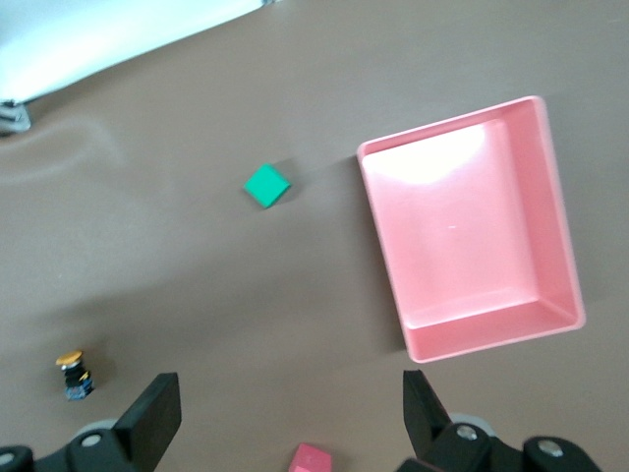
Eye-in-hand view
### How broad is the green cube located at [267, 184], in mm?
52 millimetres

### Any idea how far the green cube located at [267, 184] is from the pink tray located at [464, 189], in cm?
30.8 centimetres

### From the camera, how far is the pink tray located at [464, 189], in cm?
59.9 centimetres

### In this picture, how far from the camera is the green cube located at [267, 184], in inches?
22.5 inches

